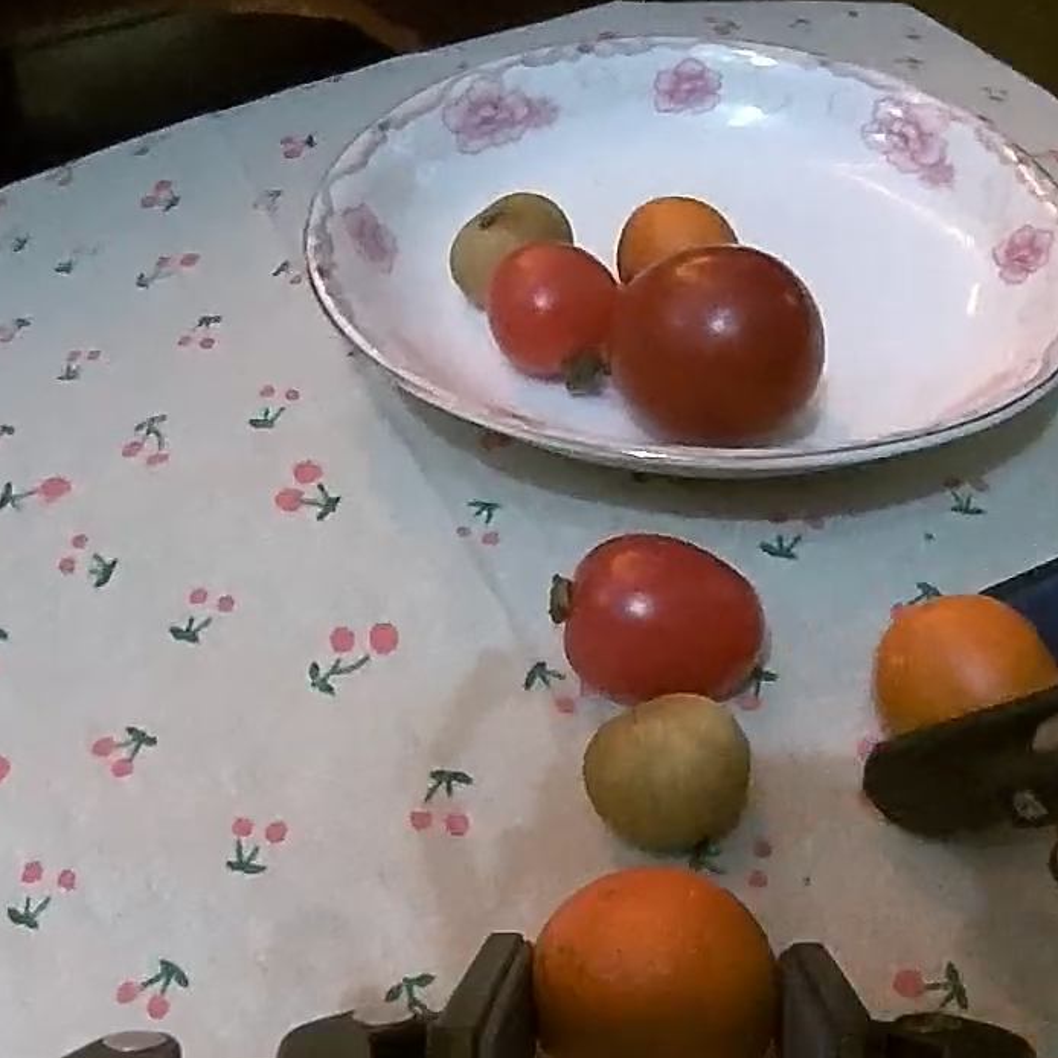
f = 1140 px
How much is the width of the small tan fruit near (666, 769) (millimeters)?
26 mm, roughly.

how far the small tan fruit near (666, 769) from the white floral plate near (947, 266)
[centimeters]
It comes to 17.1 cm.

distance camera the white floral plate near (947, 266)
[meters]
The depth is 0.270 m.

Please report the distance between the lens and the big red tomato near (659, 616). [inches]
Around 7.4 in.

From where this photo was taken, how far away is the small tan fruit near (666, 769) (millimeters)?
About 174 mm from the camera.

